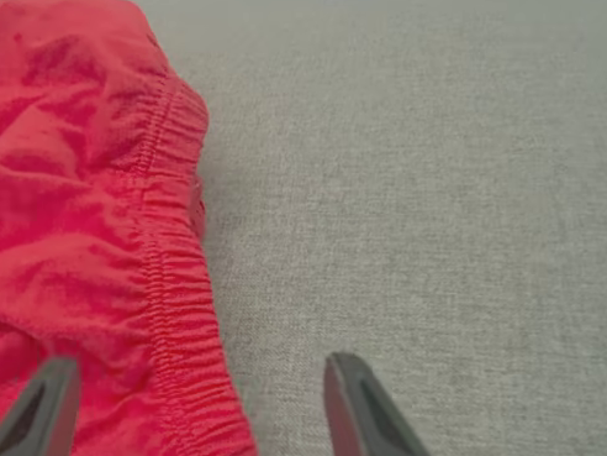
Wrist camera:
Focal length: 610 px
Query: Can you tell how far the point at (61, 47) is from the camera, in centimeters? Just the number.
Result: 18.2
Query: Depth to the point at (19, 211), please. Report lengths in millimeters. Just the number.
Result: 154
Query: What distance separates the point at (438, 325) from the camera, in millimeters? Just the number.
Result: 176
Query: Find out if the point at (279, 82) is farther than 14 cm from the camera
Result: Yes.
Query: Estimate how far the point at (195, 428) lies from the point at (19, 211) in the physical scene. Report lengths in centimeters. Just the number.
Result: 7.5
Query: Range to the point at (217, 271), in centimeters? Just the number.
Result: 19.8
